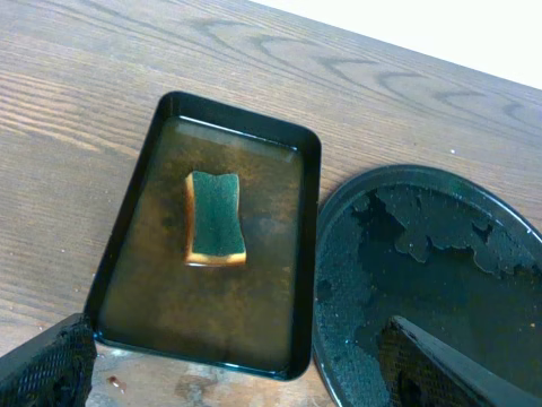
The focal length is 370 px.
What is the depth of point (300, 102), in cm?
50.0
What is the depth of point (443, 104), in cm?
57.3
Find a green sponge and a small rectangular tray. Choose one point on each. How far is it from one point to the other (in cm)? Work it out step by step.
Green sponge: pixel (216, 242), depth ~ 33.9 cm
Small rectangular tray: pixel (224, 317), depth ~ 33.8 cm
Gap across the image ~ 6.9 cm
Depth gap = 33.9 - 33.8 = 0.1 cm
Straight-line distance = sqrt(gap across the image**2 + depth gap**2) = sqrt(6.9**2 + 0.1**2) = 6.9 cm
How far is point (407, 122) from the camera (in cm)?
53.2
